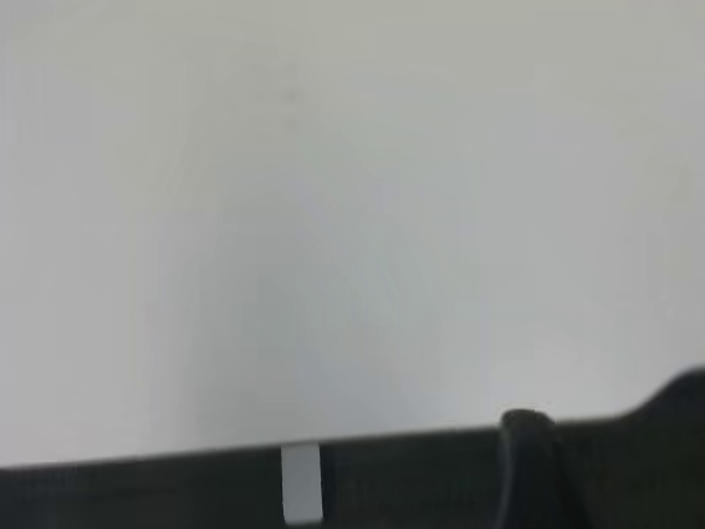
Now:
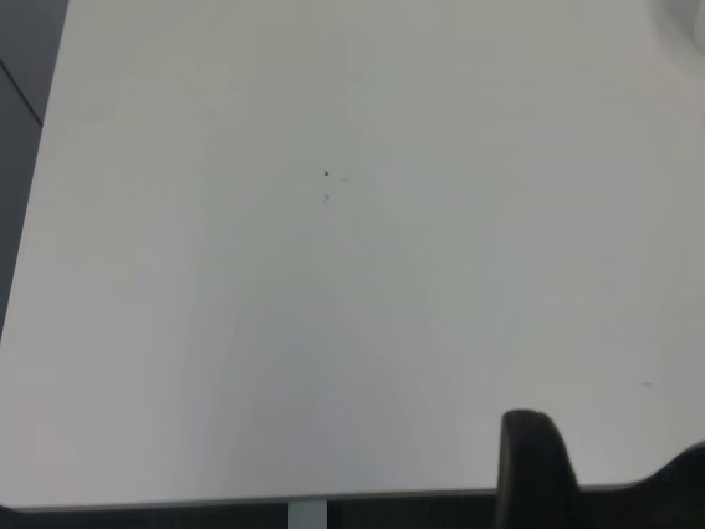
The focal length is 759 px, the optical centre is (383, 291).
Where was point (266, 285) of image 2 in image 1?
[229, 219]
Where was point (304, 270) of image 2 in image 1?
[268, 201]
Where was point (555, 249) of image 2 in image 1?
[530, 165]
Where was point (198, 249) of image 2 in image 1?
[153, 184]
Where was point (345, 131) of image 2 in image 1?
[301, 44]
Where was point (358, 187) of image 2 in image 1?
[320, 107]
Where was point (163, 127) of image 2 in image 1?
[103, 49]
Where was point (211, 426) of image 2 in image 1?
[184, 370]
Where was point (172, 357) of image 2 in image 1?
[136, 301]
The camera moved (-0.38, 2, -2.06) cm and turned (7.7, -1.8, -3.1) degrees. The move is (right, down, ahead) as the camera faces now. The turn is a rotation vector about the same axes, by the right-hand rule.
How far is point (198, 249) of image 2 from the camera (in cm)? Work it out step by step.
Match in image 1: (153, 184)
Lens distortion: small
Corrected for the turn = (153, 184) rotated by (-7.7, 1.8, 3.1) degrees = (184, 276)
Disparity in y = 276 - 249 = 27 px
Pixels from centre = 276 - 291 = -15 px
Depth = (focal length · move down - pixels from centre · move ahead) / disparity = (759 · 2 - (-15) · (-2.06)) / 27 = (1518 - 30.9) / 27 = 1487.1 / 27 = 55.1 cm
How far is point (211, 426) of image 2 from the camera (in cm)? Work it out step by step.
Match in image 1: (184, 370)
Lens distortion: small
Corrected for the turn = (184, 370) rotated by (-7.7, 1.8, 3.1) degrees = (198, 464)
Disparity in y = 464 - 426 = 38 px
Pixels from centre = 464 - 291 = 173 px
Depth = (focal length · move down - pixels from centre · move ahead) / disparity = (759 · 2 - 173 · (-2.06)) / 38 = (1518 - (-356.38)) / 38 = 1874.38 / 38 = 49.3 cm
